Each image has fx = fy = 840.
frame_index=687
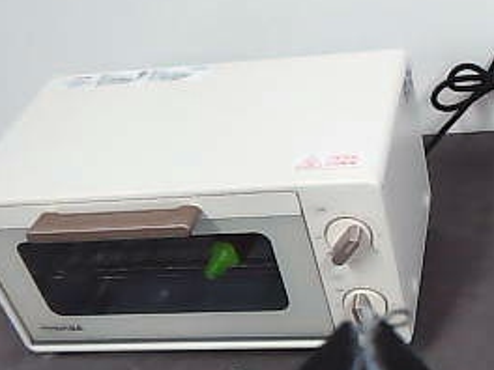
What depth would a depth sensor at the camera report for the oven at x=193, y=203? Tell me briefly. Somewhere near 26.0 in.
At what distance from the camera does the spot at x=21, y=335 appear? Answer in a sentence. The spot at x=21, y=335 sits about 32.1 in away.
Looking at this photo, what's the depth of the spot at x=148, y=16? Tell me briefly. 40.1 in or so.
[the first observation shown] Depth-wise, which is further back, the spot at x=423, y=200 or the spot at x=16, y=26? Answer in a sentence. The spot at x=16, y=26 lies farther out.
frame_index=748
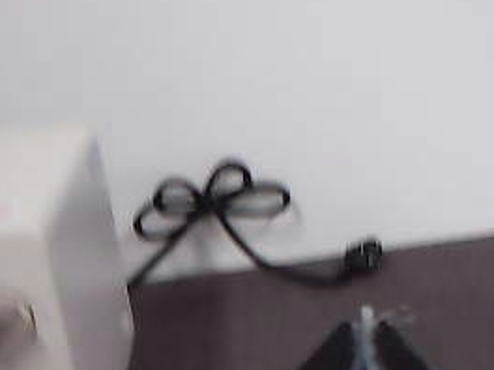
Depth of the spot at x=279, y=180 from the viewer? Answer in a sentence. The camera is 33.6 in from the spot at x=279, y=180.
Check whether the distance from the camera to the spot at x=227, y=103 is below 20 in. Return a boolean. False
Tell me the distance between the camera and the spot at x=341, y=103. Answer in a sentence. I'd estimate 32.7 in.
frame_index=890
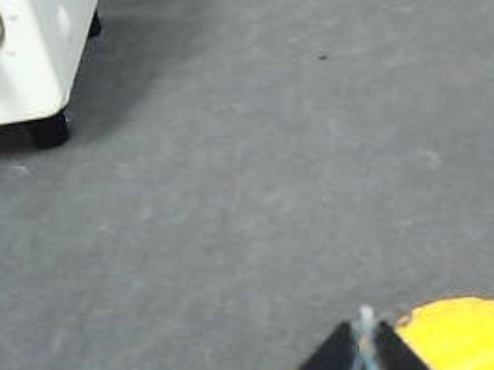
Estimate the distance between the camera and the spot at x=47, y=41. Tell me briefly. Somewhere near 16.1 in.
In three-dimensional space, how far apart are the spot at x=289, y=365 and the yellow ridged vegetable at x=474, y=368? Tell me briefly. Roughly 3.1 in.
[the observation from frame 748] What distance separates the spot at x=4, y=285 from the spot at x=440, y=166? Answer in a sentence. The distance is about 20.5 in.
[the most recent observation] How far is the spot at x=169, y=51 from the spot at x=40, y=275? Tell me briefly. Approximately 8.5 in.
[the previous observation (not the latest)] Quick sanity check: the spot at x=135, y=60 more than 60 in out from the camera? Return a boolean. False
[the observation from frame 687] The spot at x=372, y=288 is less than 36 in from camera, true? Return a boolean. True
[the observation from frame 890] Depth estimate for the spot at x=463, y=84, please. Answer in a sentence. The camera is 17.6 in from the spot at x=463, y=84.
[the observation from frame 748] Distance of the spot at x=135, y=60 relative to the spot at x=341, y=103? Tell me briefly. 7.9 in or so.
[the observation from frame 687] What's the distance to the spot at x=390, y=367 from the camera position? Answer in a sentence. The depth is 4.3 in.
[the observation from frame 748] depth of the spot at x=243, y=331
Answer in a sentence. I'd say 29.3 in.
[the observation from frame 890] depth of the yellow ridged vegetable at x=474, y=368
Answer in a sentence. The camera is 9.4 in from the yellow ridged vegetable at x=474, y=368.
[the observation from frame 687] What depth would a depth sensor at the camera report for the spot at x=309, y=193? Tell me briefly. 24.7 in or so.
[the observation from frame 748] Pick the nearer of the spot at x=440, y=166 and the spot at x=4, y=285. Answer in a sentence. It's the spot at x=4, y=285.
